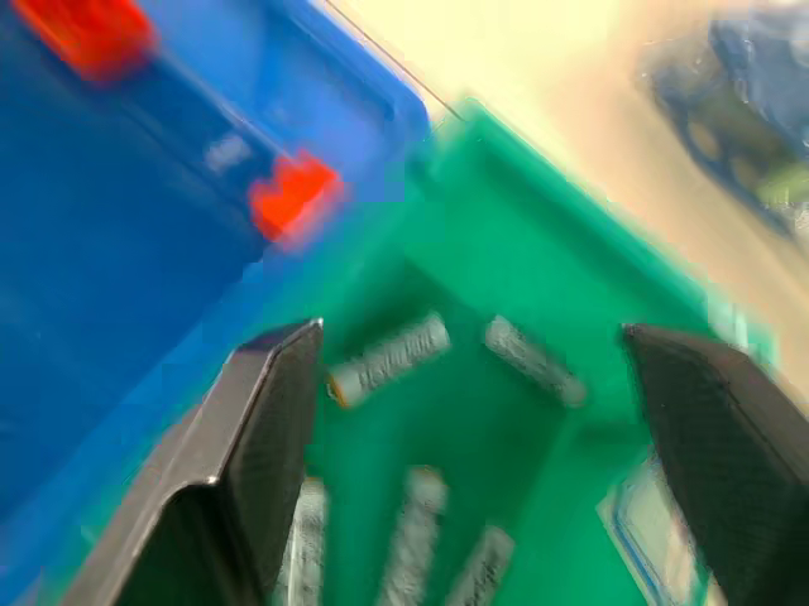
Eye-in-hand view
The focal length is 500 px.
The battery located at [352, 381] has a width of 1.4 centimetres.
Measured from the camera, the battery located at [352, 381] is 17.1 centimetres away.
